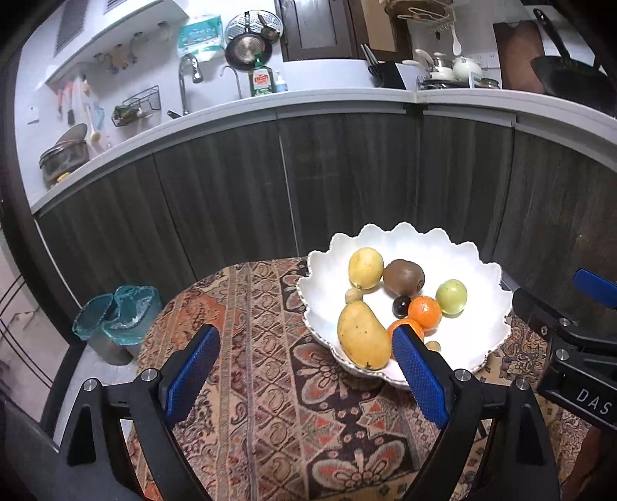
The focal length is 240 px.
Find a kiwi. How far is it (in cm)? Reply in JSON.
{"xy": [403, 277], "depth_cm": 29.9}
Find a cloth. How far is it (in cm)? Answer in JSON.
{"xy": [279, 423], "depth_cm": 20.2}
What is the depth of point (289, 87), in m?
0.92
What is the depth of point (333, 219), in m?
0.77
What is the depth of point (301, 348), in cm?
28.4
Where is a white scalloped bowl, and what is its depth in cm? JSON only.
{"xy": [478, 331], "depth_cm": 23.4}
